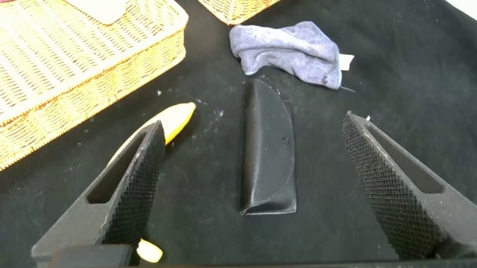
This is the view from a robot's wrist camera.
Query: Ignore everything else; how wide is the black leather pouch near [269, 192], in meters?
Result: 0.063 m
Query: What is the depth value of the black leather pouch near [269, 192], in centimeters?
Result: 26.7 cm
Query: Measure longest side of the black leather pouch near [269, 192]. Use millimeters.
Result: 167 mm
